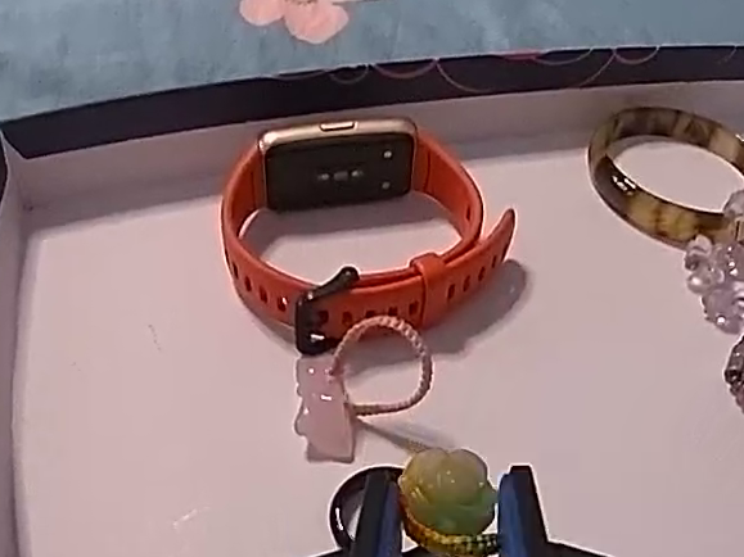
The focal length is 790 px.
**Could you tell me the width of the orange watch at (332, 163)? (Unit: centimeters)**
About 6.6 centimeters

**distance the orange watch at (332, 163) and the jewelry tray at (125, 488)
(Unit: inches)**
About 3.9 inches

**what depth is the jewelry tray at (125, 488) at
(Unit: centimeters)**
About 15.2 centimeters

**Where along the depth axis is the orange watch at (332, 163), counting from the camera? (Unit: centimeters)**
About 20.6 centimeters

